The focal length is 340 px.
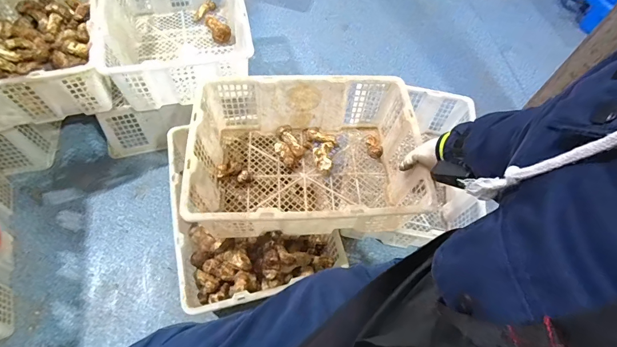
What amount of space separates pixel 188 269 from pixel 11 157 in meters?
0.601

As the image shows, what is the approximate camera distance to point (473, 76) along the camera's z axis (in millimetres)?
1282

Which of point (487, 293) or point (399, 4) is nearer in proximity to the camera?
point (487, 293)

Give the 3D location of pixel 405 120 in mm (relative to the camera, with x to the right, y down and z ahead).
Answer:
(212, -117, 746)

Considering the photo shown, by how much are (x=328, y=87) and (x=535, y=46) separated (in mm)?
1015

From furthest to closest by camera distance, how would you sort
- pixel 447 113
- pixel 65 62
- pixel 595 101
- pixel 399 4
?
pixel 399 4 → pixel 447 113 → pixel 65 62 → pixel 595 101

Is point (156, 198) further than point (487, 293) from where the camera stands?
Yes

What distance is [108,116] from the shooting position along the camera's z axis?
899 mm

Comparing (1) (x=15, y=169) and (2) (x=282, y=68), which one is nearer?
(1) (x=15, y=169)

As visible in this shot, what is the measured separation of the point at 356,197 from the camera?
0.808 metres

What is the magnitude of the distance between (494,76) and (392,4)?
558 mm

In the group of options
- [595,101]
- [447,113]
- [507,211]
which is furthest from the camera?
[447,113]

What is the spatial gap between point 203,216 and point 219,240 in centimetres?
18.9

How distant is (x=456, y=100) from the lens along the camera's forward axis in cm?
101.2

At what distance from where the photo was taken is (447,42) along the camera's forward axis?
4.460ft

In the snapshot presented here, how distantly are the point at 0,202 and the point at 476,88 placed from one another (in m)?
1.491

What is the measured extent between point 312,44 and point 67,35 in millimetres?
785

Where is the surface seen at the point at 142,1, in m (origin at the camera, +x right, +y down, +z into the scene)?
(-0.511, -0.529, 1.047)

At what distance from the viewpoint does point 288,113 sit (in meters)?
0.856

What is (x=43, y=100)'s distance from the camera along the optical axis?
2.576 feet

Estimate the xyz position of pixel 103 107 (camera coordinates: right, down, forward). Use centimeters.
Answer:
(-52.3, -16.8, 86.8)

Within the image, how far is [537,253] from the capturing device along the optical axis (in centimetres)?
17.0

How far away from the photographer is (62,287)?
0.806 metres
